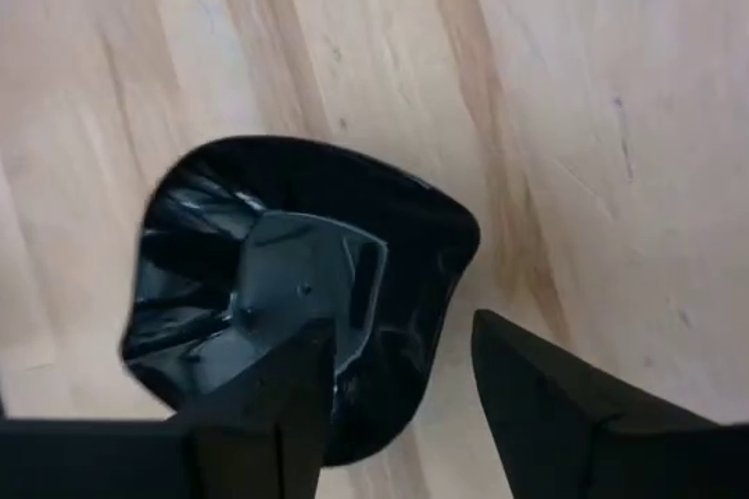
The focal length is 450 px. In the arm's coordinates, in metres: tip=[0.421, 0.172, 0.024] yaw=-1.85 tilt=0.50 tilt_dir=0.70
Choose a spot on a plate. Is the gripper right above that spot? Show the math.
Plate: pixel (314, 264)
Where the gripper would land: (400, 327)
Offset right in the image: about -0.019 m
Offset up in the image: about 0.016 m
Image right, in the arm's axes = (cos(yaw), sin(yaw)) = (cos(-1.85), sin(-1.85)) = (-0.276, -0.961)
Image up, in the arm's axes = (-sin(yaw), cos(yaw)) = (0.961, -0.276)
Move = offset right * image right + offset up * image up = -0.019 * (-0.276, -0.961) + 0.016 * (0.961, -0.276) = (0.021, 0.014) m
New position = tip + move = (0.421, 0.172) + (0.021, 0.014) = (0.442, 0.186) m
Length of the move = sqrt(0.021^2 + 0.014^2) = 0.025 m
Lined up (within 0.02 m)? 0.025 >= 0.02, so no
